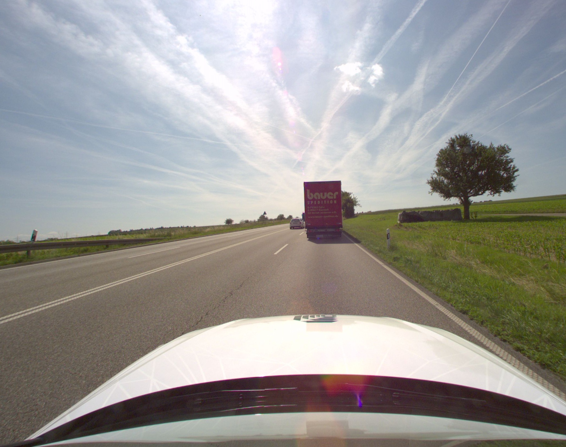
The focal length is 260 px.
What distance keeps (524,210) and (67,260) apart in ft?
187

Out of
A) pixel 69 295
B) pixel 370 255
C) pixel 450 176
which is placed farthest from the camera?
pixel 450 176

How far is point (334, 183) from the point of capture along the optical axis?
1713 centimetres

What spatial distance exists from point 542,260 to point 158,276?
11.9 metres

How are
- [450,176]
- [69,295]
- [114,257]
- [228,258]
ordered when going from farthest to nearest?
[450,176], [114,257], [228,258], [69,295]

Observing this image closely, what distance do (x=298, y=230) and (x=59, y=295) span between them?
976 inches

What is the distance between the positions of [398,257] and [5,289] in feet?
34.8

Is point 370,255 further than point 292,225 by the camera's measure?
No

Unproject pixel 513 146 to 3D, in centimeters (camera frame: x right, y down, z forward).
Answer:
(2717, -886, 2778)

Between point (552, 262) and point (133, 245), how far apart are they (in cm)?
2080

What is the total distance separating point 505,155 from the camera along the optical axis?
2900cm

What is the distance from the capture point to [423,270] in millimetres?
6344

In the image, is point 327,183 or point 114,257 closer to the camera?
point 114,257

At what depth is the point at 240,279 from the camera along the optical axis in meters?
6.75

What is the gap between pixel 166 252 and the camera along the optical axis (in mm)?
13843

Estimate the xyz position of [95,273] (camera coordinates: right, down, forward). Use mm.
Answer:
(-5622, 1488, 8724)

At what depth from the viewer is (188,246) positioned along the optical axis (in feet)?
53.8

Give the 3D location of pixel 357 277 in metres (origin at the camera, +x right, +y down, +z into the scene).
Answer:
(1.87, 1.32, 6.35)

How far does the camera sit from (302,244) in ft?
47.4

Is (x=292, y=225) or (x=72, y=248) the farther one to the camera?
(x=292, y=225)

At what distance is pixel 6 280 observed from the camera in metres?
8.56

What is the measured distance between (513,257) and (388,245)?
440cm

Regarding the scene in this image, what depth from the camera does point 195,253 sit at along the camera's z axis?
1260 cm
